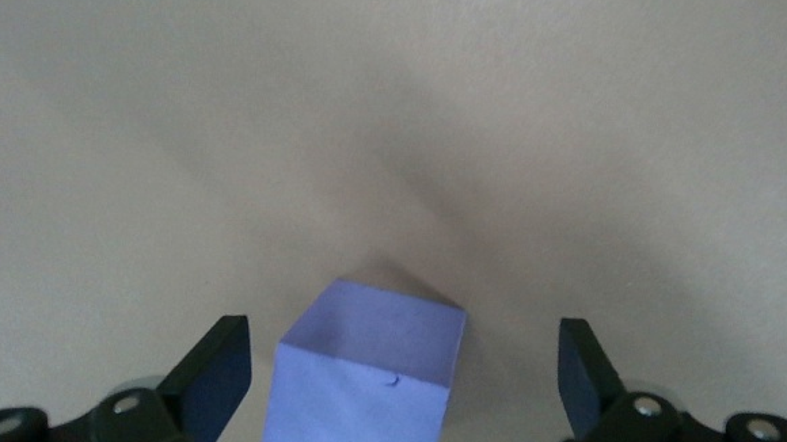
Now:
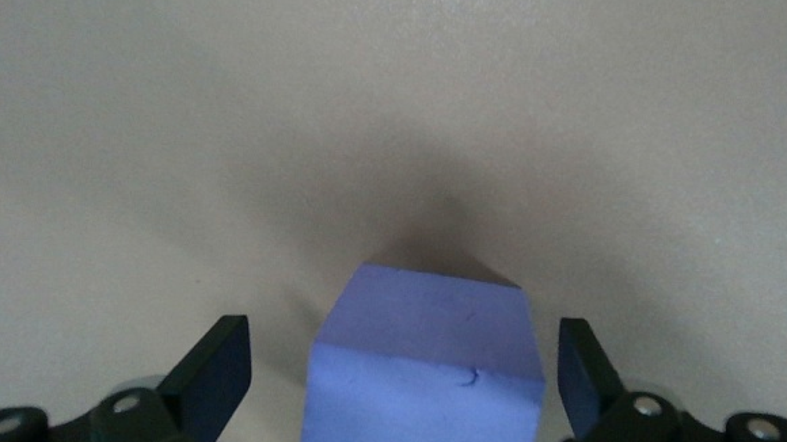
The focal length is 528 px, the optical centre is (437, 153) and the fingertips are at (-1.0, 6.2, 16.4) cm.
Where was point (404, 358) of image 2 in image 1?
[345, 360]
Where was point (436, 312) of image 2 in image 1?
[383, 324]
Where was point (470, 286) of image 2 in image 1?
[419, 305]
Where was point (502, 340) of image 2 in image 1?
[428, 351]
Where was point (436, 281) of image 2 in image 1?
[393, 299]
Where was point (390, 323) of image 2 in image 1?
[342, 331]
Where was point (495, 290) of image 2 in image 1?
[439, 310]
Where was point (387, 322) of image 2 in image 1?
[340, 330]
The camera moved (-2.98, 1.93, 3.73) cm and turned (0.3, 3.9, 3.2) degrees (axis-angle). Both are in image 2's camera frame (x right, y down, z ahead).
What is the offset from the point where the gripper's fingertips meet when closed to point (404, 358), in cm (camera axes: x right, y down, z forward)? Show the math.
Match in image 1: (345, 360)
Lens distortion: small
Corrected for the turn = (345, 360) rotated by (-0.3, -3.9, -3.2) degrees = (319, 372)
Disparity in x = 319 - 404 = -85 px
Pixels from centre = 319 - 437 = -118 px
Depth = (focal length · move right - pixels from centre · move ahead) / disparity = (528 · (-2.98) - (-118) · 3.73) / (-85) = (-1573.44 - (-440.14)) / (-85) = -1133.3 / (-85) = 13.3 cm
Right of the camera = (x - centre x) · depth / focal length = (404 - 437) · 13.3 / 528 = -0.8 cm
Down from the camera = (y - centre y) · depth / focal length = (358 - 153) · 13.3 / 528 = 5.2 cm
Offset = (right, down, depth) - fingertips = (-0.8, 5.2, 13.3) - (-1.0, 6.2, 16.4) = (0.2, -1.0, -3.1) cm
Between the fingers? maybe
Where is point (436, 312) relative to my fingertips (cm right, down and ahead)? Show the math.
Match in image 1: (383, 324)
Lens distortion: small
Corrected for the turn = (383, 324) rotated by (-0.3, -3.9, -3.2) degrees = (356, 332)
Disparity in x = 356 - 436 = -80 px
Pixels from centre = 356 - 437 = -81 px
Depth = (focal length · move right - pixels from centre · move ahead) / disparity = (528 · (-2.98) - (-81) · 3.73) / (-80) = (-1573.44 - (-302.13)) / (-80) = -1271.31 / (-80) = 15.9 cm
Right of the camera = (x - centre x) · depth / focal length = (436 - 437) · 15.9 / 528 = 0.0 cm
Down from the camera = (y - centre y) · depth / focal length = (312 - 153) · 15.9 / 528 = 4.8 cm
Offset = (right, down, depth) - fingertips = (0.0, 4.8, 15.9) - (-1.0, 6.2, 16.4) = (1.0, -1.4, -0.5) cm
Between the fingers? maybe
